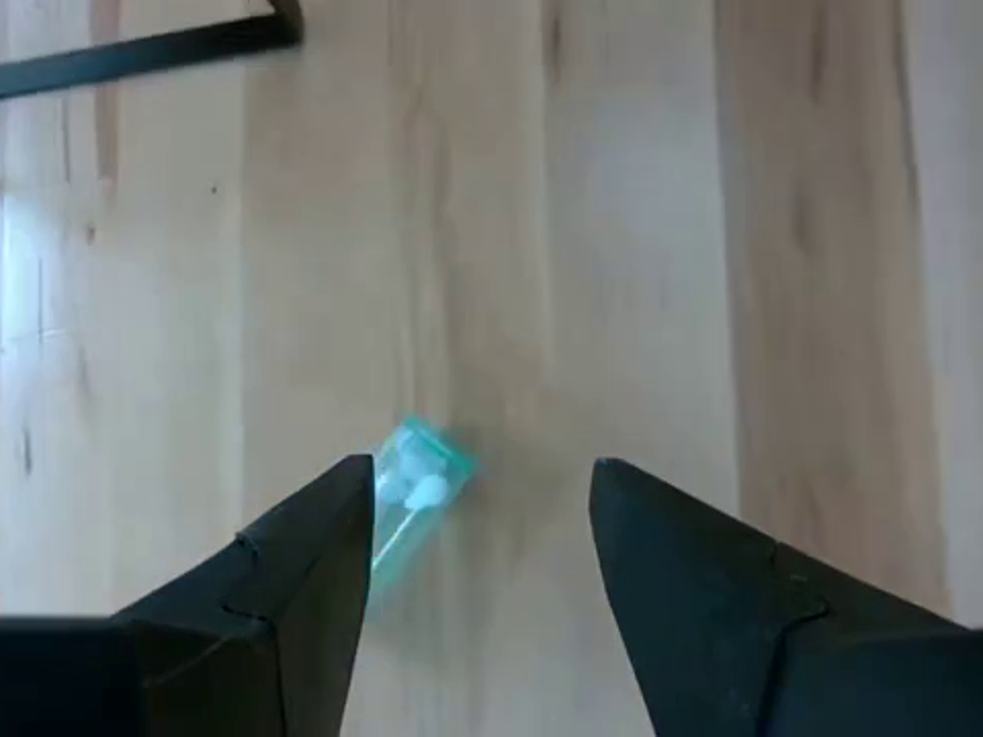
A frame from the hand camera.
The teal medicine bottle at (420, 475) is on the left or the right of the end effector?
Left.
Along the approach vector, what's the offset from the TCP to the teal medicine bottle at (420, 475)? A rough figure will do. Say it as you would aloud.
Six centimetres.
